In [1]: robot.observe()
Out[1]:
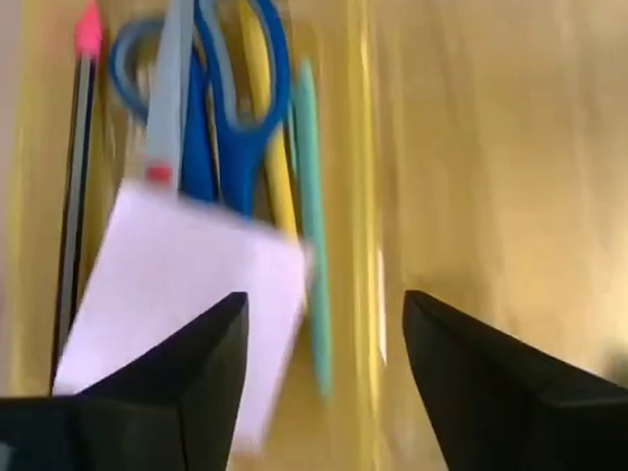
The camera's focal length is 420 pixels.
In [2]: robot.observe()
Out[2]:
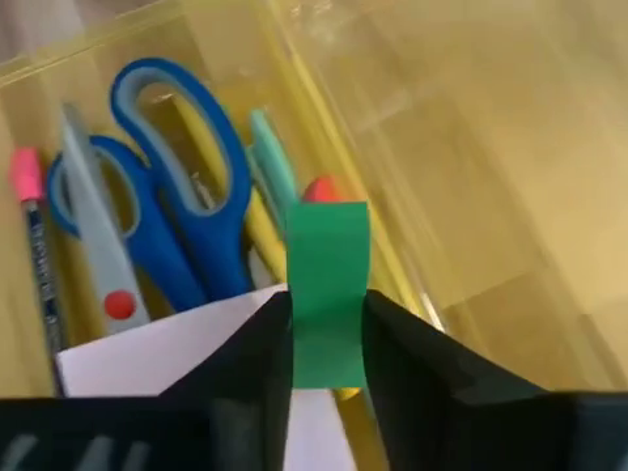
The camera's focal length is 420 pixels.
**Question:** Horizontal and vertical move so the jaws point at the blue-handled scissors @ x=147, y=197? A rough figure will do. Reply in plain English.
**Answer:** Move 0.06 m left and 0.02 m up.

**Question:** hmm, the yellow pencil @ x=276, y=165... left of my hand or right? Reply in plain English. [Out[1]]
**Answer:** Left, that's it.

